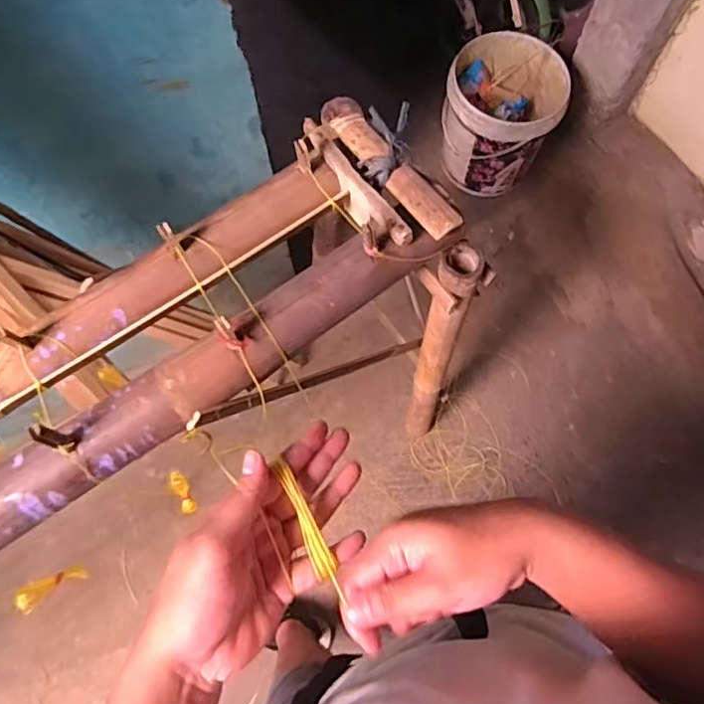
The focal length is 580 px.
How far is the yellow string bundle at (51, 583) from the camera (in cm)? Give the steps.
Opposite edges: (15, 609), (81, 567)
True span ≈ 10.8 cm
Apparent span = √((81 − 15)² + (609 − 567)²) = 78 px
Depth = focal length × true span ÷ apparent span = 580 × 10.8 ÷ 78 = 80.3 cm
